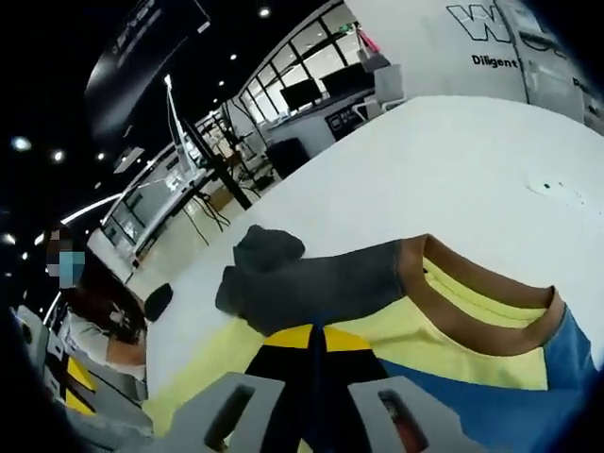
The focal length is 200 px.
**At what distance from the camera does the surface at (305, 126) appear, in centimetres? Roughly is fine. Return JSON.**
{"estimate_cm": 189}

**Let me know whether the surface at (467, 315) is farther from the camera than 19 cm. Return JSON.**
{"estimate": false}

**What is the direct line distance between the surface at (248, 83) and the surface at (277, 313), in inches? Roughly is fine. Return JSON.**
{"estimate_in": 242}

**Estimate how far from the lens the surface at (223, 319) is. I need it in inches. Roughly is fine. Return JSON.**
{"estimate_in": 8}

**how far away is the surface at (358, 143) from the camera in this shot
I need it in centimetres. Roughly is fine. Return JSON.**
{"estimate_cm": 41}

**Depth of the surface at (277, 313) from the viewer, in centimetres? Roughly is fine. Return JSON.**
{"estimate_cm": 15}

